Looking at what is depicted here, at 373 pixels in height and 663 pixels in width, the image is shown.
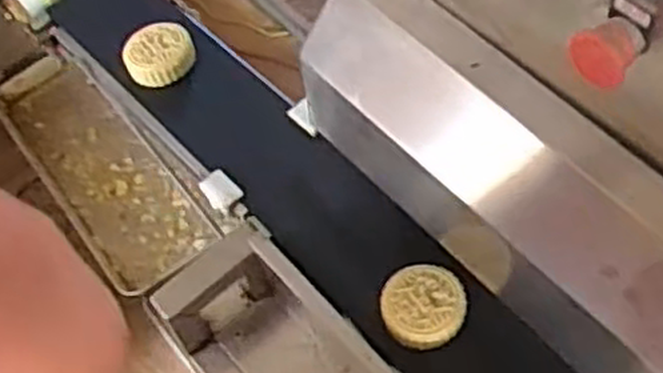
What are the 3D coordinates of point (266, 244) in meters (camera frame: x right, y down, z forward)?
(-0.059, 0.053, 0.808)

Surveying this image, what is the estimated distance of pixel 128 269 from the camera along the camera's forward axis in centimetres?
158.2

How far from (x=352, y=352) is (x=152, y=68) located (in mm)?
358

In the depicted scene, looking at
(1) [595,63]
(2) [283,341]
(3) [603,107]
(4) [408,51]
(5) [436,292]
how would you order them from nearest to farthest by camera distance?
(1) [595,63], (3) [603,107], (4) [408,51], (5) [436,292], (2) [283,341]

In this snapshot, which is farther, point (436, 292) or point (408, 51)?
point (436, 292)

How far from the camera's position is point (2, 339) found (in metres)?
0.09

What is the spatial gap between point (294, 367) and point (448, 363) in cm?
18.0

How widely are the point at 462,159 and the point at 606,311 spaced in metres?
0.31

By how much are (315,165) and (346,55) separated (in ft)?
0.59

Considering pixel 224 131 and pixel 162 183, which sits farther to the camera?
pixel 162 183

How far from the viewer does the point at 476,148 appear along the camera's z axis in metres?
0.87

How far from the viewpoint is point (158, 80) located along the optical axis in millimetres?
939

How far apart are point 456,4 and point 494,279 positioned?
0.22 meters

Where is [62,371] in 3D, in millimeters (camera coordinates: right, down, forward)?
(-30, 20, 98)

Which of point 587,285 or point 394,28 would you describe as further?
point 394,28

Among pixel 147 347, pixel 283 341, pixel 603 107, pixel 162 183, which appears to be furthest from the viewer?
pixel 162 183

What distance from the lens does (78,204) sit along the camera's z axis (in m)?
1.64

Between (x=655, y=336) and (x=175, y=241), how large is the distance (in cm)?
113.6

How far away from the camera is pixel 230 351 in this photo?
881 mm

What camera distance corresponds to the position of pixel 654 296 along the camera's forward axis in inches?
22.23

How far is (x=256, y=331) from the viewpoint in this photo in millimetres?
918

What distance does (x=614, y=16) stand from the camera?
0.52m

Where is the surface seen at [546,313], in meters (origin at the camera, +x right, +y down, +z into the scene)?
(0.168, 0.099, 0.688)
